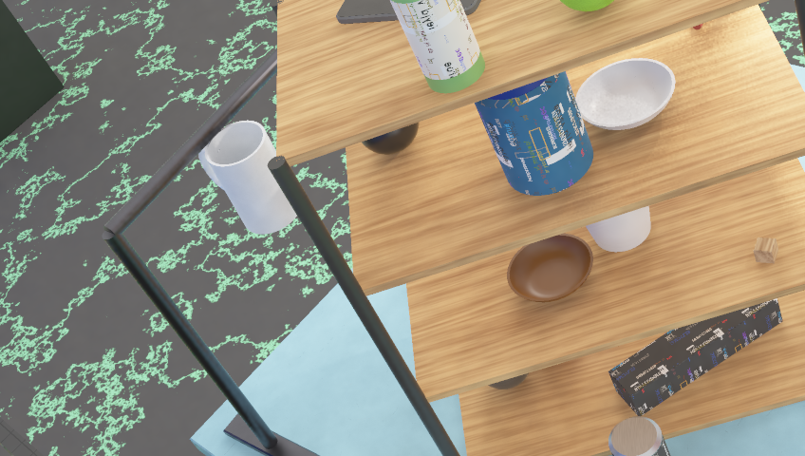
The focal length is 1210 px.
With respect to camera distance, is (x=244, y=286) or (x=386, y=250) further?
(x=244, y=286)

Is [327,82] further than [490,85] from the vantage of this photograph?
Yes

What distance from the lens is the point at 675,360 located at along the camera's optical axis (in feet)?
4.383

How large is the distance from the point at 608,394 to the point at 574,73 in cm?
38.1

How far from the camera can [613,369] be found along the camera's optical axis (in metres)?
1.359

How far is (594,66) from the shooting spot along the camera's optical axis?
1.242m

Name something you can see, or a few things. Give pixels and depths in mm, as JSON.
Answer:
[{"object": "bowl", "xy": [626, 93], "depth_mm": 1190}, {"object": "box", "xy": [688, 354], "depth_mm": 1335}]

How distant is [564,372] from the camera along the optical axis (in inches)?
56.38

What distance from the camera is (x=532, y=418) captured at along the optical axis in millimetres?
1404

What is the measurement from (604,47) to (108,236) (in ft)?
1.870

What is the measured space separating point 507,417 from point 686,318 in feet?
0.983

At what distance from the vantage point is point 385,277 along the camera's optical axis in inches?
44.86

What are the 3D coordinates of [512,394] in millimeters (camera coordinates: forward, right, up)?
(1438, 130, -197)

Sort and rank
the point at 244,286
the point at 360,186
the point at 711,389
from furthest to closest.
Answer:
the point at 244,286
the point at 711,389
the point at 360,186

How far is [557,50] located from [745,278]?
1.184ft

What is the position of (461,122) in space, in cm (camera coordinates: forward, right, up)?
(125.9, 6.2, 11.0)

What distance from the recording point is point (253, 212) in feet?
4.407

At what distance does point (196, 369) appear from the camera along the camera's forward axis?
2.671 m
